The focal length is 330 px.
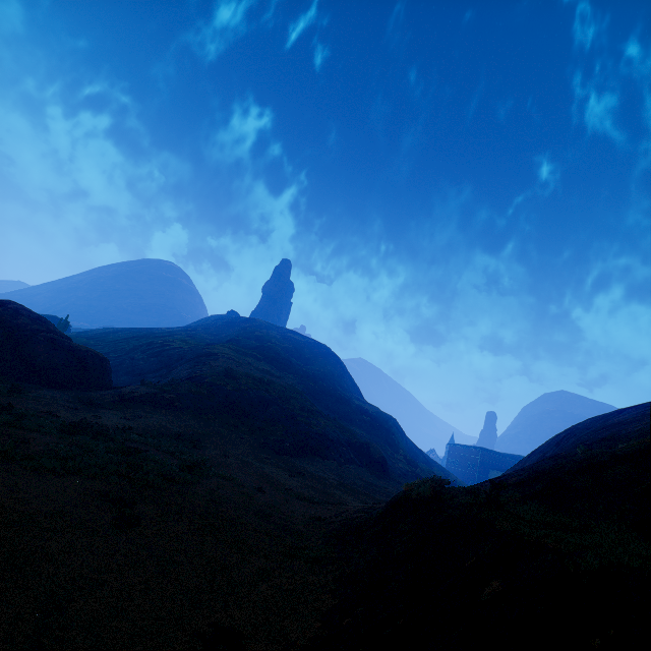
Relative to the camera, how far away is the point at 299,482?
57.9 ft

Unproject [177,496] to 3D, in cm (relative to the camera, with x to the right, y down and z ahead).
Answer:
(-415, 480, 912)

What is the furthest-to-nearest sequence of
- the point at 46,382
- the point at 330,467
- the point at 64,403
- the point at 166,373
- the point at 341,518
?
the point at 166,373 → the point at 330,467 → the point at 46,382 → the point at 64,403 → the point at 341,518

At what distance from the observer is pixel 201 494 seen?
1000 centimetres

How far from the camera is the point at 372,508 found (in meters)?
11.4

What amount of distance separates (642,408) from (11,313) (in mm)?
45036

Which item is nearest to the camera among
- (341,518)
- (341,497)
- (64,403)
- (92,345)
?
(341,518)

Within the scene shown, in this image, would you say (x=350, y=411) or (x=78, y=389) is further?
(x=350, y=411)

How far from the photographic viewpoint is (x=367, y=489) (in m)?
24.2

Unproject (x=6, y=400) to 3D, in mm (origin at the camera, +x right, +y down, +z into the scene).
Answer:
(-13853, 3248, 14141)

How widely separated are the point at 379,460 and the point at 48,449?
107ft

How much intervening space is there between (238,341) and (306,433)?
35840mm

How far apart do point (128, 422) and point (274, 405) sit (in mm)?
16042

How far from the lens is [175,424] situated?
2153 centimetres

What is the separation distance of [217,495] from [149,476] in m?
2.15

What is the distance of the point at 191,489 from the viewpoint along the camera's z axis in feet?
33.6

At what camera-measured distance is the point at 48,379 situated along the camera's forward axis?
22547 mm

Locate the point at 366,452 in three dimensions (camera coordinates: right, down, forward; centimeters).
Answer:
(467, 1436, 3691)

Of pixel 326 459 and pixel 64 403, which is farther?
pixel 326 459

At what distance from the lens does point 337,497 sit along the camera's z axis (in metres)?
16.7

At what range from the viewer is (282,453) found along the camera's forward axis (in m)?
26.5

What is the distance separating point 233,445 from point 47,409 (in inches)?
408

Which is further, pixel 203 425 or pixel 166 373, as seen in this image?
pixel 166 373
